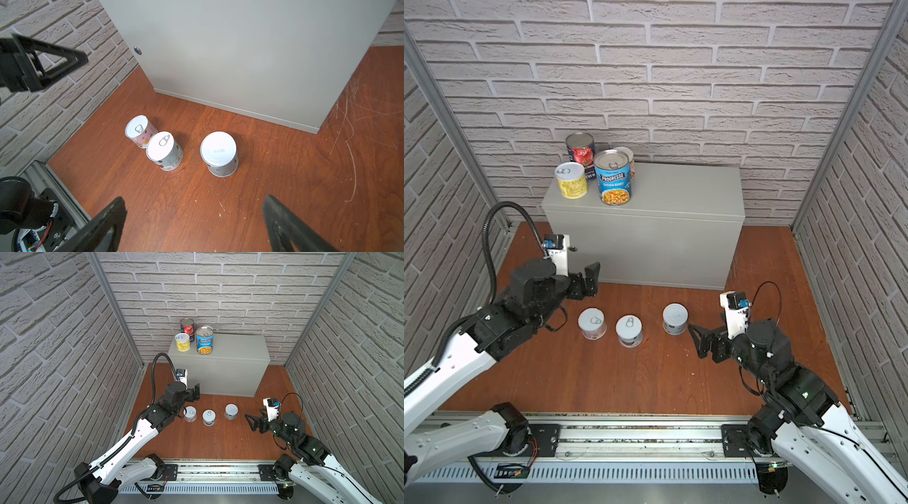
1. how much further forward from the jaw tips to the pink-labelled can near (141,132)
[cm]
28.4
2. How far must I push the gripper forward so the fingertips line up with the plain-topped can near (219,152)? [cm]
17.3
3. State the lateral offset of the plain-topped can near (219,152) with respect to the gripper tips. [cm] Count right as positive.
5.6
